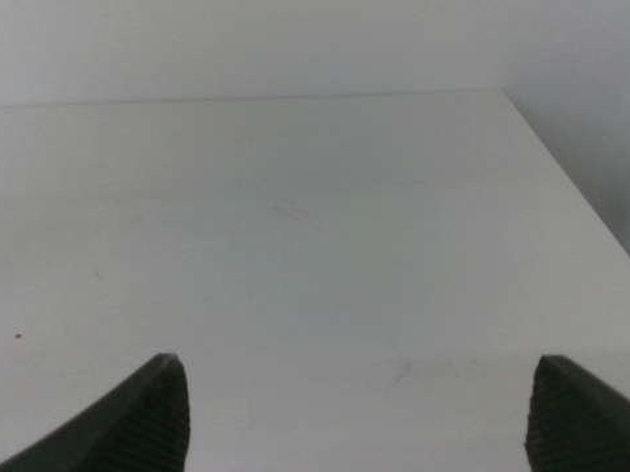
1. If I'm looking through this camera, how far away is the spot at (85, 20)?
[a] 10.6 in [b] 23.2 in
b
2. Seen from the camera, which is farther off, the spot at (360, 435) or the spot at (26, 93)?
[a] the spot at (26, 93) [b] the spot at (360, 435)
a
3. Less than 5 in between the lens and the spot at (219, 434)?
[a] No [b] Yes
a
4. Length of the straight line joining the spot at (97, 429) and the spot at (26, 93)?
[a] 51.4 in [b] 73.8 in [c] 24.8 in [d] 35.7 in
c
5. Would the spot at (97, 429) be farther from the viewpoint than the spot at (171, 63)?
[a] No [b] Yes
a
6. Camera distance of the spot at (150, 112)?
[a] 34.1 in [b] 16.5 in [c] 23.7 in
c
